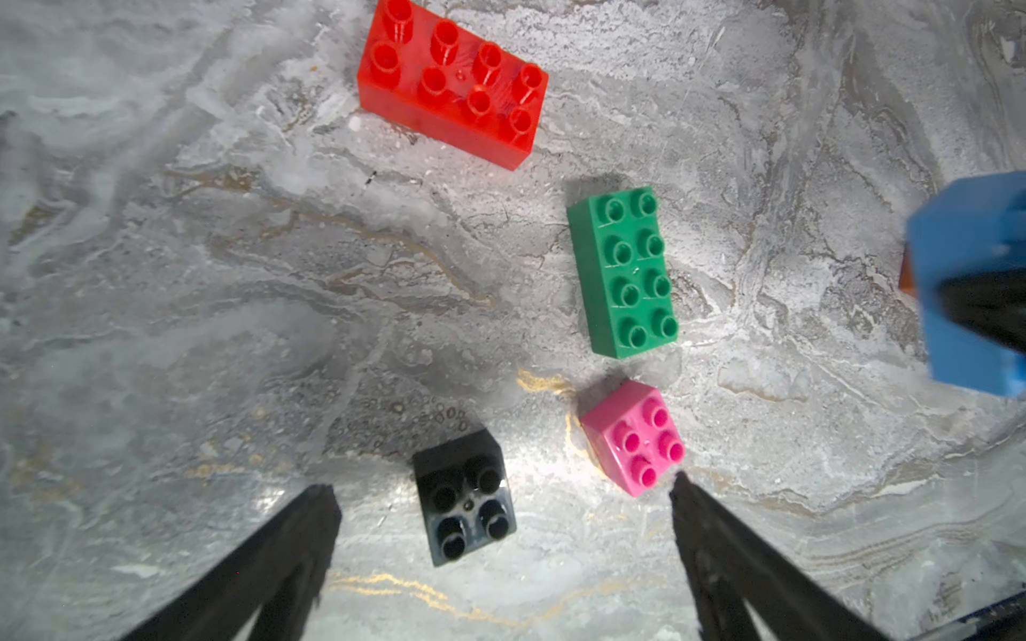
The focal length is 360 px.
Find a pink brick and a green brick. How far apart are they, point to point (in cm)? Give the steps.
Pink brick: pixel (628, 428), depth ~ 14.5 cm
Green brick: pixel (614, 221), depth ~ 14.2 cm
Gap across the image ~ 7.8 cm
Depth gap = 14.5 - 14.2 = 0.3 cm
Straight-line distance = sqrt(gap across the image**2 + depth gap**2) = sqrt(7.8**2 + 0.3**2) = 7.8 cm
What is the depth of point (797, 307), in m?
0.204
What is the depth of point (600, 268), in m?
0.146
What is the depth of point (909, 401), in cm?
23.5
